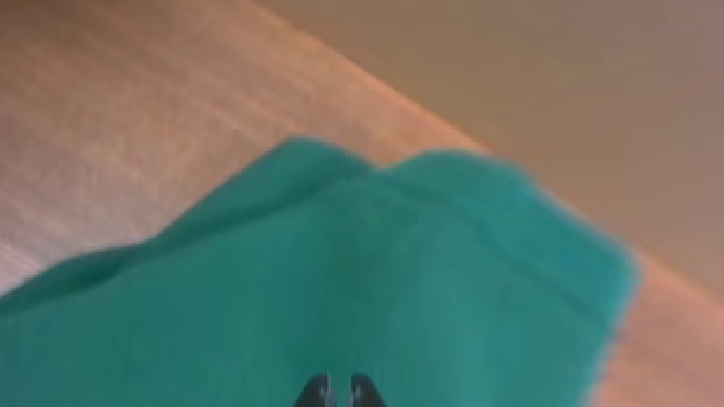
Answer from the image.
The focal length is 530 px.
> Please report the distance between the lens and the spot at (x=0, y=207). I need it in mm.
251
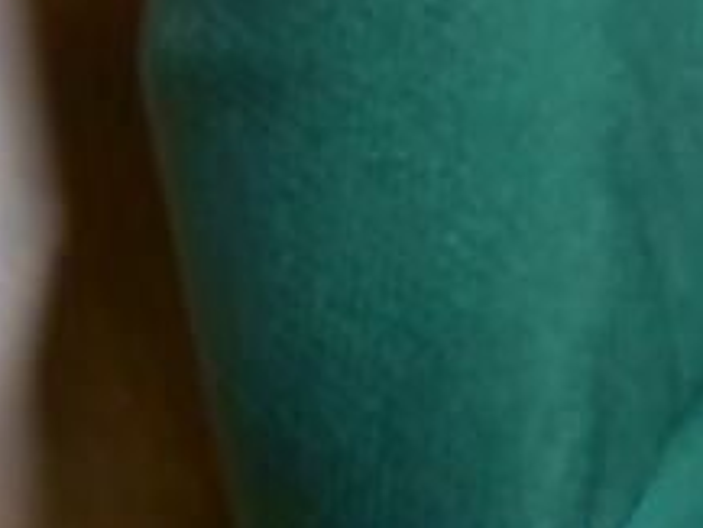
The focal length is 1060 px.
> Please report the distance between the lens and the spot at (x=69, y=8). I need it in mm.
157
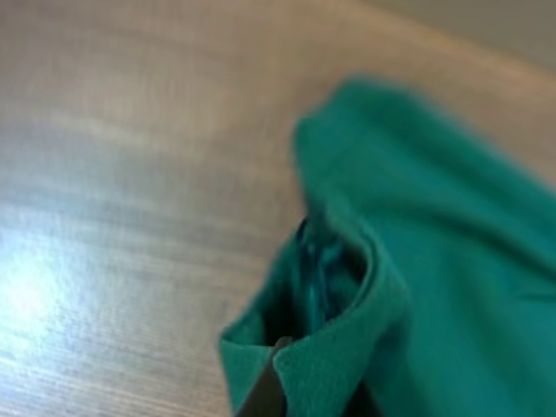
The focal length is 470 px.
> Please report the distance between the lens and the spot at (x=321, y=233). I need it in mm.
325
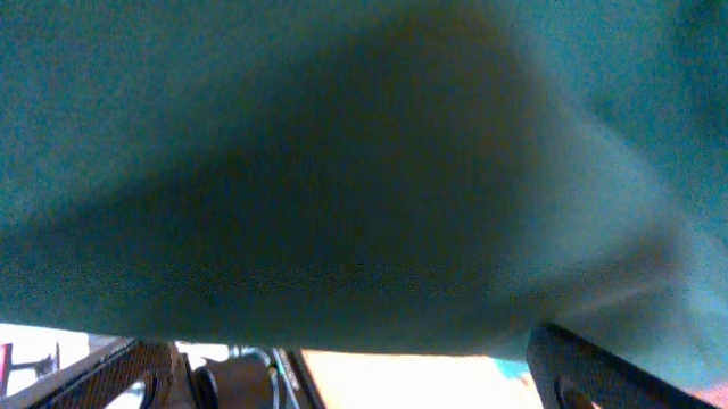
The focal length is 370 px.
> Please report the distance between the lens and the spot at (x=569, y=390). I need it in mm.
81
